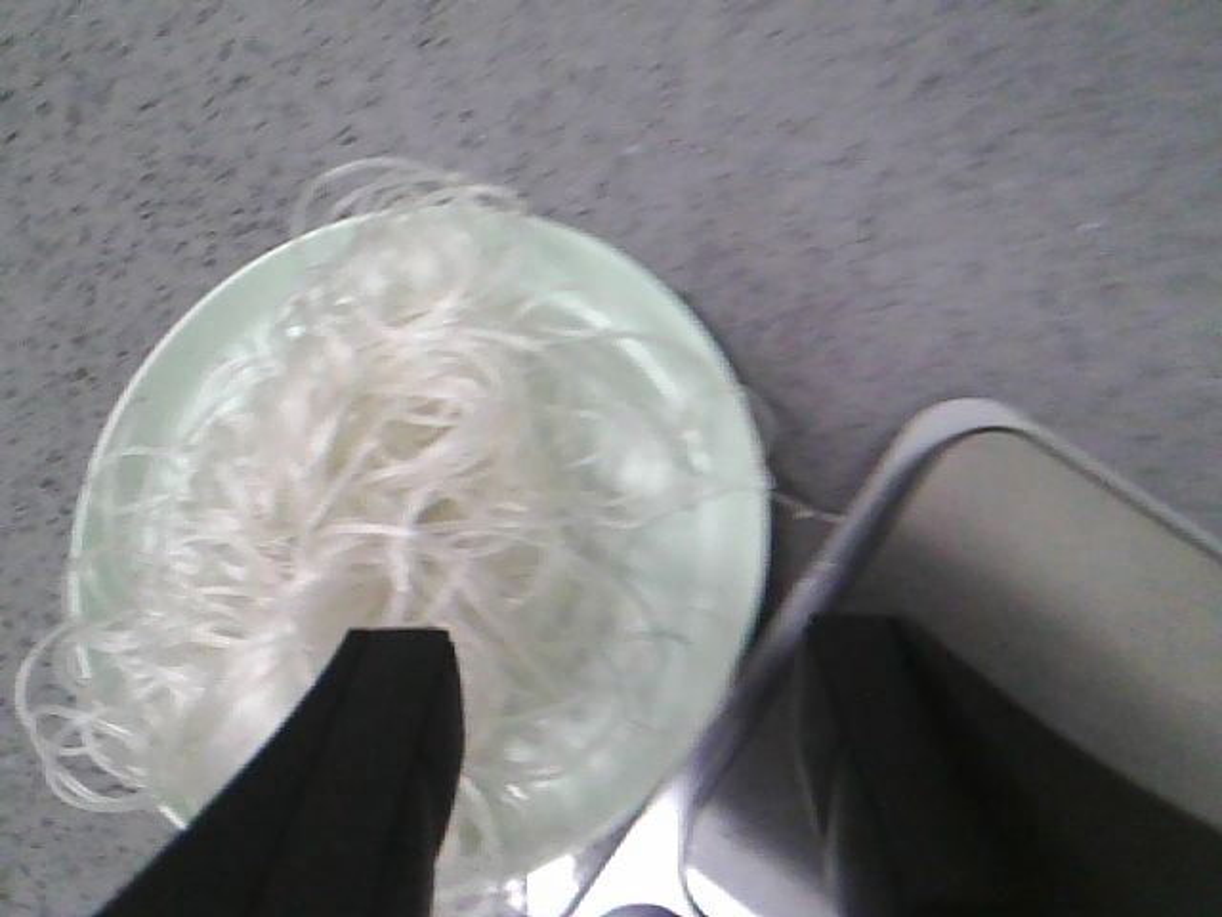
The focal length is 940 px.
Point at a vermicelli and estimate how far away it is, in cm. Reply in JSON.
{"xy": [421, 478], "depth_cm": 21.2}
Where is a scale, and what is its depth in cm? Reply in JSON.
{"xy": [1032, 572], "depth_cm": 23.3}
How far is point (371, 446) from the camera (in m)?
0.215
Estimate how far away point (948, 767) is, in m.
0.084
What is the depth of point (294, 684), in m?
0.201
